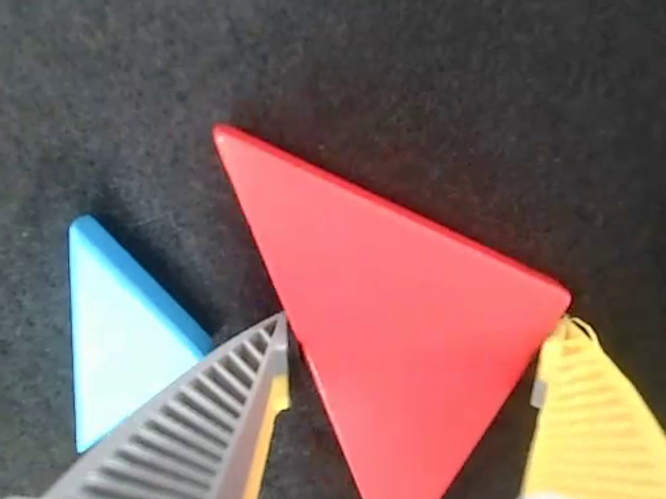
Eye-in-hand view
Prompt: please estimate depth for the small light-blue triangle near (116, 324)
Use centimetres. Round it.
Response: Its depth is about 11 cm.

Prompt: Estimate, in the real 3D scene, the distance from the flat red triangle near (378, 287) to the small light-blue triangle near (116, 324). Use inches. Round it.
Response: It's about 2 in.

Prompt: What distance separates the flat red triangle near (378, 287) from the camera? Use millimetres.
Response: That's 101 mm.

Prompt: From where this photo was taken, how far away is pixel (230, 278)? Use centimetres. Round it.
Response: The depth is 11 cm.

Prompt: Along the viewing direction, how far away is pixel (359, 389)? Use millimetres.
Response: It's 107 mm away.

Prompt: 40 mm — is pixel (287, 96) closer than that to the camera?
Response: No

